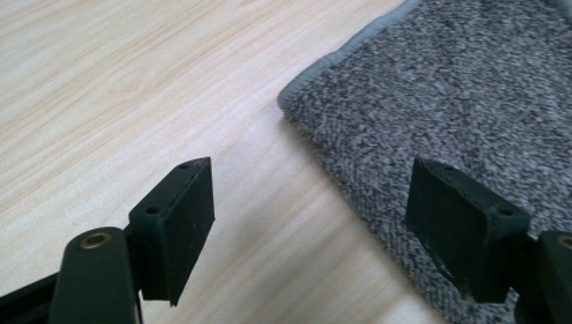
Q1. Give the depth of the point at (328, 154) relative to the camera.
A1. 13.0 centimeters

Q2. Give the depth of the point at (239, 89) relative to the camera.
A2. 14.7 centimeters

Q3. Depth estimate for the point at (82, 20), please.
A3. 16.3 centimeters

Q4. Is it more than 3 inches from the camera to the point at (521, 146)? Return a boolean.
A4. true

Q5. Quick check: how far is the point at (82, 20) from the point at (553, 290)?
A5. 22.1 centimeters

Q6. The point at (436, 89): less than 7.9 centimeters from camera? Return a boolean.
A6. false

